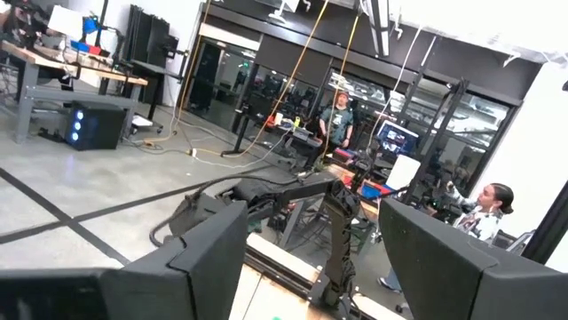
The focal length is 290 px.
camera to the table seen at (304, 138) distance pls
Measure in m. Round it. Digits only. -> 4.7
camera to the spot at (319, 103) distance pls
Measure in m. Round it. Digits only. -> 5.0
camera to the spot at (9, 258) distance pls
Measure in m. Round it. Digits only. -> 1.6
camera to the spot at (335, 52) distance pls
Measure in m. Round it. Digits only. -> 5.0
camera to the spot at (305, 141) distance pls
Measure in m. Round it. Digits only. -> 4.7
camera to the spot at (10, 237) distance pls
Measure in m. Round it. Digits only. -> 1.7
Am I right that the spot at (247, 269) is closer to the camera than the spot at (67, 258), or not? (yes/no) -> Yes
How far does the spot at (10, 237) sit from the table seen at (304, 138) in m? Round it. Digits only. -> 3.7
